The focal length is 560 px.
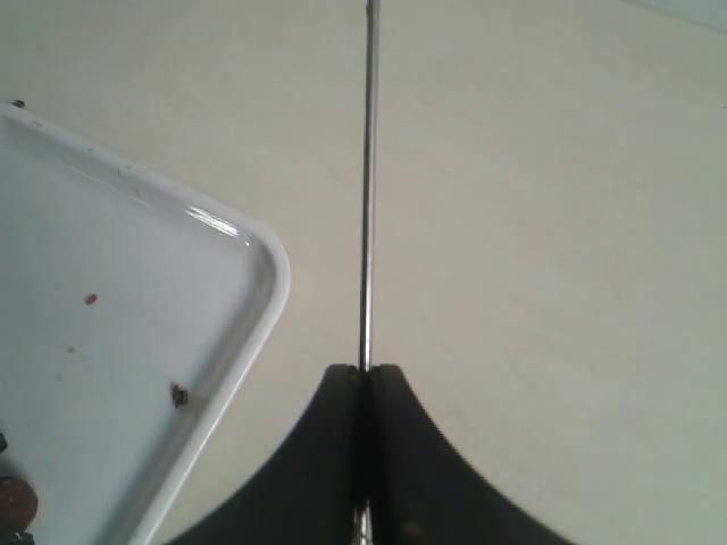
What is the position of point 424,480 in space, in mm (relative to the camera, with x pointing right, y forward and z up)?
(8, 75, -31)

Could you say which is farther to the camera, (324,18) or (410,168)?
(324,18)

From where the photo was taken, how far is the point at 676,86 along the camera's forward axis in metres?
0.277

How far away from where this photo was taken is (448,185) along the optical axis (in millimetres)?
259

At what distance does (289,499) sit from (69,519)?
181 mm

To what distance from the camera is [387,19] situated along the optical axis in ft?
0.985

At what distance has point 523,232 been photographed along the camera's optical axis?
0.249 metres

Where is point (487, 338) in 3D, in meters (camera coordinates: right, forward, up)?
(0.052, 0.230, -0.037)

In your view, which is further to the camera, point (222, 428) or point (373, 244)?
point (373, 244)

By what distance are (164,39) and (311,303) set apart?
0.169 meters

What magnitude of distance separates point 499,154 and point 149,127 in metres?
0.170

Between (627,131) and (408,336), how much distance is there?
14.6 centimetres

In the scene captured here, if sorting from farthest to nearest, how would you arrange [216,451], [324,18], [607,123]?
[324,18], [607,123], [216,451]

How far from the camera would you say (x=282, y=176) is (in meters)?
0.263

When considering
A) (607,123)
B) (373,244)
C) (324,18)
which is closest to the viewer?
(373,244)

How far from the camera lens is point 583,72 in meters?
0.283

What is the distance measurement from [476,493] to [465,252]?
0.179 metres

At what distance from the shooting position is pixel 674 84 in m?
0.278

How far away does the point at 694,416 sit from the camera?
8.52 inches

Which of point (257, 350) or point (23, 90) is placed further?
point (23, 90)

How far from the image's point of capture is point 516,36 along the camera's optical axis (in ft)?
0.963

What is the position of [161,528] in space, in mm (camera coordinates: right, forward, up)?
(-73, 207, -102)

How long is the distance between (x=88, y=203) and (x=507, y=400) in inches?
7.89
